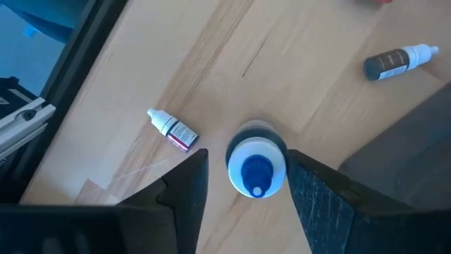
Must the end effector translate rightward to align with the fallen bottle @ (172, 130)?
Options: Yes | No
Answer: No
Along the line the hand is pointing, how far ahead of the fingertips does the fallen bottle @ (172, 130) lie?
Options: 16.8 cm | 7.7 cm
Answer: 7.7 cm
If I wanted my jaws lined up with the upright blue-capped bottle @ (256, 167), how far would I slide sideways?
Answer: 0.2 cm right
